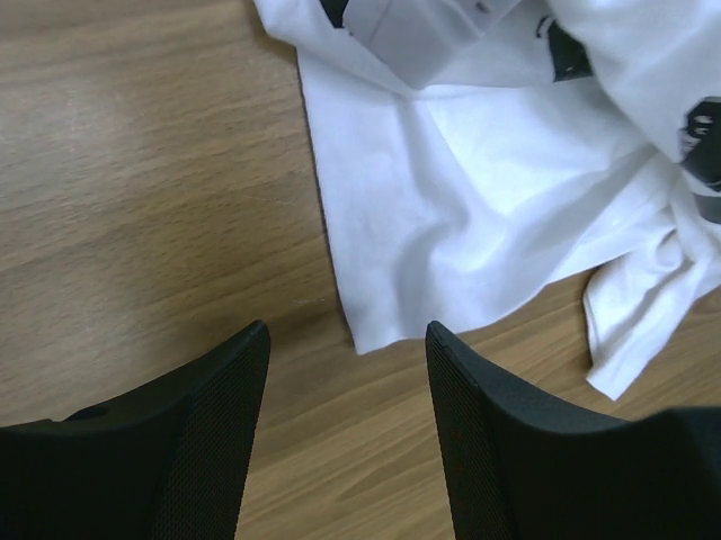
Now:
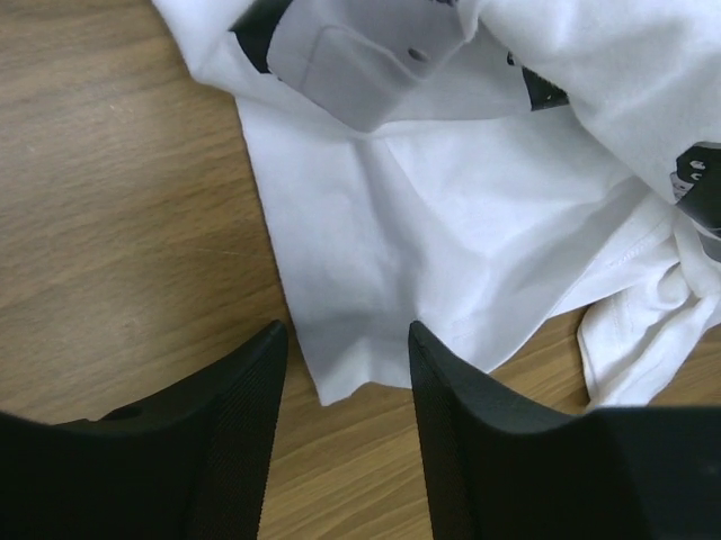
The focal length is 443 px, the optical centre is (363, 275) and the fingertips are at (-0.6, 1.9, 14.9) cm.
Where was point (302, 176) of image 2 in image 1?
[351, 132]
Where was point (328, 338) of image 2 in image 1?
[366, 288]
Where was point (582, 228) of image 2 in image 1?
[586, 197]
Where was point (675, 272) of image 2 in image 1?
[671, 238]
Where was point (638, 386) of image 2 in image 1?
[637, 348]
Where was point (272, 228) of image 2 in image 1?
[322, 181]
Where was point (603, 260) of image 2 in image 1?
[604, 226]
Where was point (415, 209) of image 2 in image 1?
[448, 169]
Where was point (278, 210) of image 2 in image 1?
[329, 164]
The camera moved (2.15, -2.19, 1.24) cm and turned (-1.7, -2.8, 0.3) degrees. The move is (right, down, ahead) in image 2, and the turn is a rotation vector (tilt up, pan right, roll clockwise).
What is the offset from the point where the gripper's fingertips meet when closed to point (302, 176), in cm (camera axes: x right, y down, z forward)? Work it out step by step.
Same point in image 1: (351, 132)
Lens distortion: small
Corrected for the turn = (351, 132) rotated by (1.7, 2.8, -0.3) degrees = (372, 117)
Parallax in x = 372 - 302 = 70 px
Pixels from centre = 372 - 363 = 9 px
Depth = (focal length · move right - pixels from centre · move ahead) / parallax = (443 · 2.15 - 9 · 1.24) / 70 = (952.45 - 11.16) / 70 = 941.29 / 70 = 13.4 cm
Right of the camera = (x - centre x) · depth / focal length = (302 - 363) · 13.4 / 443 = -1.8 cm
Down from the camera = (y - centre y) · depth / focal length = (176 - 275) · 13.4 / 443 = -3.0 cm
From the fingertips = (right, down, depth) - fingertips = (-1.8, -3.0, 13.4) - (-0.6, 1.9, 14.9) = (-1.2, -4.9, -1.5) cm
Is that point where the fingertips would close? no
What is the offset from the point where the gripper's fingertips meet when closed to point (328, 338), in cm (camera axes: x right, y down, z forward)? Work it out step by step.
Same point in image 1: (366, 288)
Lens distortion: small
Corrected for the turn = (366, 288) rotated by (1.7, 2.8, -0.3) degrees = (388, 275)
Parallax in y = 275 - 338 = -63 px
Pixels from centre = 275 - 275 = 0 px
Depth = (focal length · move down - pixels from centre · move ahead) / parallax = (443 · (-2.19) - 0 · 1.24) / (-63) = (-970.17 - 0) / (-63) = -970.17 / (-63) = 15.4 cm
Right of the camera = (x - centre x) · depth / focal length = (328 - 363) · 15.4 / 443 = -1.2 cm
Down from the camera = (y - centre y) · depth / focal length = (338 - 275) · 15.4 / 443 = 2.2 cm
From the fingertips = (right, down, depth) - fingertips = (-1.2, 2.2, 15.4) - (-0.6, 1.9, 14.9) = (-0.6, 0.3, 0.5) cm
Is that point where the fingertips would close? yes
